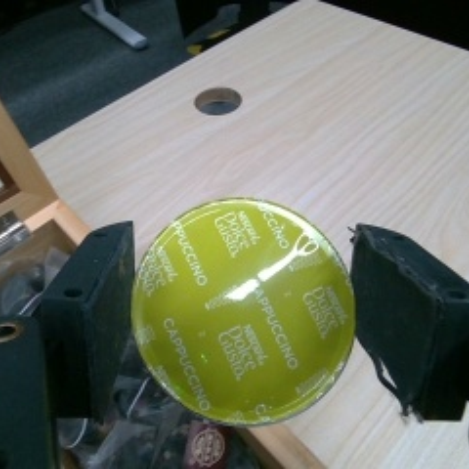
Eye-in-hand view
* **the round coffee capsule @ (x=245, y=305) width:** 50 mm.
* **camera-to-round coffee capsule @ (x=245, y=305) distance:** 93 mm.
